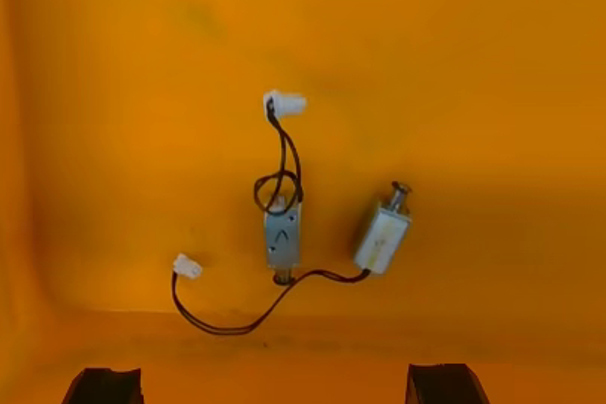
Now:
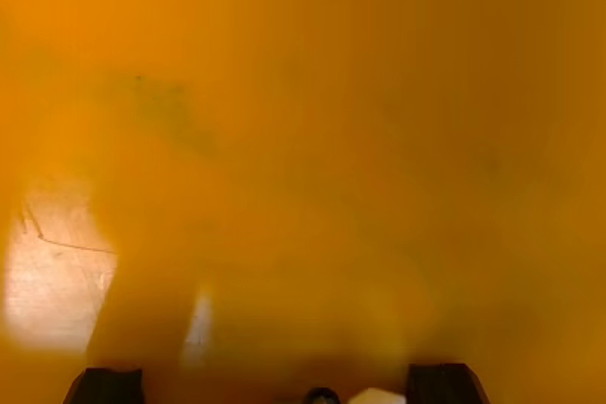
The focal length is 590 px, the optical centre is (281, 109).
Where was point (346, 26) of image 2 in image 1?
out of view
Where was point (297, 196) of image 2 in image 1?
[271, 60]
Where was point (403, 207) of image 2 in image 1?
[326, 62]
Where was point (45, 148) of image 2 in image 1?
[142, 43]
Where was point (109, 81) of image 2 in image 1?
[174, 4]
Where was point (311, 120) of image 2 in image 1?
[274, 17]
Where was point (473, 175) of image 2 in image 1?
[359, 41]
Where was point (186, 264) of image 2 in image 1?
[216, 105]
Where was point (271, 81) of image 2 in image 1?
out of view
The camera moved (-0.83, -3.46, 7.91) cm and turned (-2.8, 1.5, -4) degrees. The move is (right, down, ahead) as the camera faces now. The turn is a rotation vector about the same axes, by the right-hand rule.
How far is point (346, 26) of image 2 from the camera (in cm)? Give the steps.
In image 1: out of view, so can't triangulate
Depth: about 7.5 cm
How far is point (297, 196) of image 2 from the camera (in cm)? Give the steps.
In image 1: (271, 60)
Lens distortion: small
Corrected for the turn = (271, 60) rotated by (2.8, -1.5, 4) degrees = (260, 30)
Disparity in y = 30 - 196 = -166 px
Pixels from centre = 30 - 109 = -79 px
Depth = (focal length * move down - pixels from centre * move ahead) / disparity = (590 * (-3.46) - (-79) * 7.91) / (-166) = (-2041.4 - (-624.89)) / (-166) = -1416.51 / (-166) = 8.5 cm
